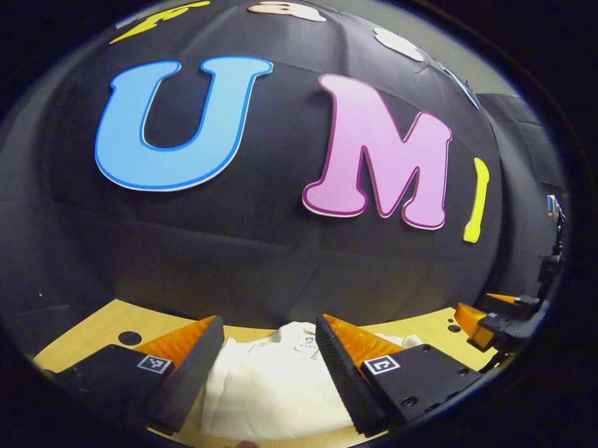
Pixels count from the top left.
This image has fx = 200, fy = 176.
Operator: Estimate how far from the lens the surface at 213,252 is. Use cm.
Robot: ~29.4 centimeters
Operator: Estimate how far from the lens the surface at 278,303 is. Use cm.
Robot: ~34.0 centimeters
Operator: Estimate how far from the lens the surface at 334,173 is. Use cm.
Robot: ~29.8 centimeters
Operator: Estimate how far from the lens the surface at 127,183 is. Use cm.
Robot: ~23.2 centimeters
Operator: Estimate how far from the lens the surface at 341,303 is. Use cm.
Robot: ~36.3 centimeters
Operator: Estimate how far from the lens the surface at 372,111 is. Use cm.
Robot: ~28.8 centimeters
